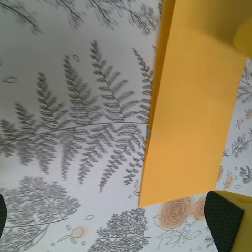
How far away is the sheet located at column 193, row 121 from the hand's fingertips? 0.115 m
